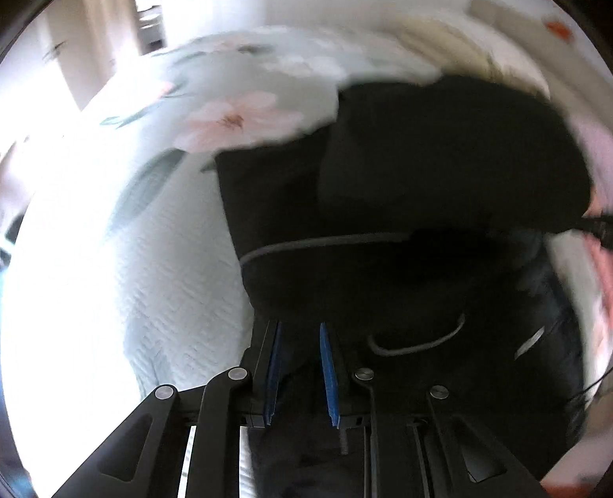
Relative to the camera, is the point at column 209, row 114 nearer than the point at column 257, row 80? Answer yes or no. yes
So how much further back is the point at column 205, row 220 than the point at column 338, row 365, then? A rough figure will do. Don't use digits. eighteen centimetres
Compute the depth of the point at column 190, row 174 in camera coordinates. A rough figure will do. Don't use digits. thirty centimetres
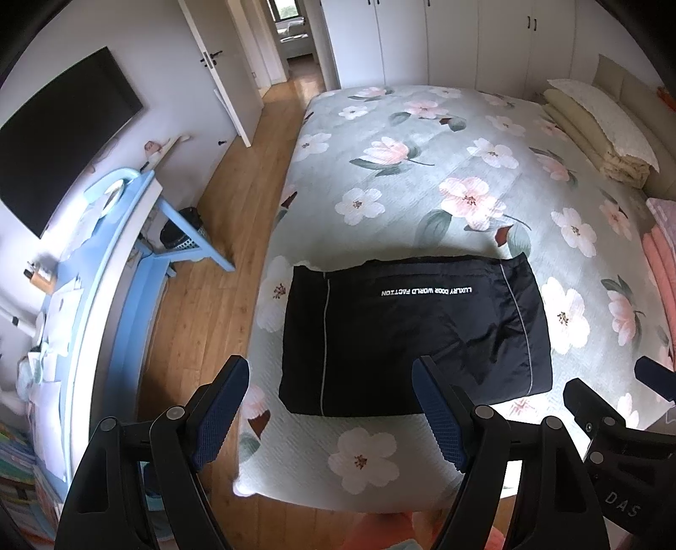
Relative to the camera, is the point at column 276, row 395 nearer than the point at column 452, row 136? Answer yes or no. yes
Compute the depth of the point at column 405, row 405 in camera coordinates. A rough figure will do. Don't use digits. forty-one centimetres
